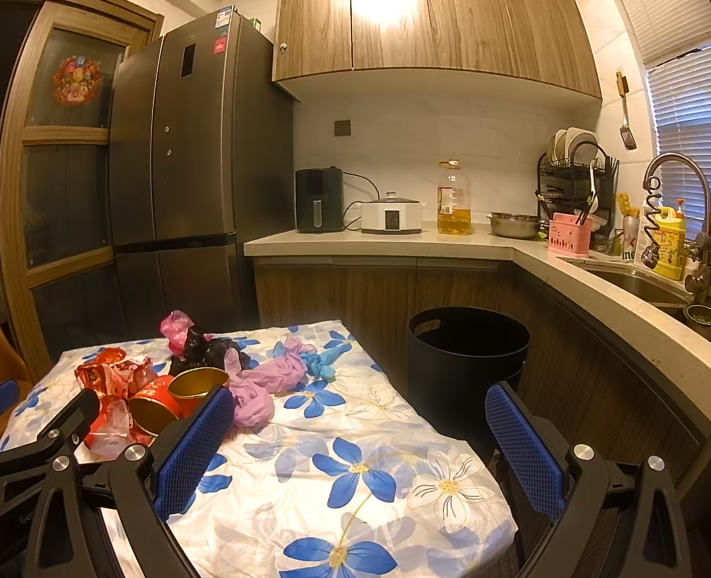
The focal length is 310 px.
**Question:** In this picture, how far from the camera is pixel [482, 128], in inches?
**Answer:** 52.8 in

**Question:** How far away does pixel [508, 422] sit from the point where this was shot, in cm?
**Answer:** 8.9 cm

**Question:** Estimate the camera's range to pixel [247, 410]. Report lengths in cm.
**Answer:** 36.1 cm

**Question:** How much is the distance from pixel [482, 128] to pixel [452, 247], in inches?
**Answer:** 33.4 in

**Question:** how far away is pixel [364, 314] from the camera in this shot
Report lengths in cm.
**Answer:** 112.2 cm

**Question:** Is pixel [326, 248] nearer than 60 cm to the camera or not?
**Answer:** no

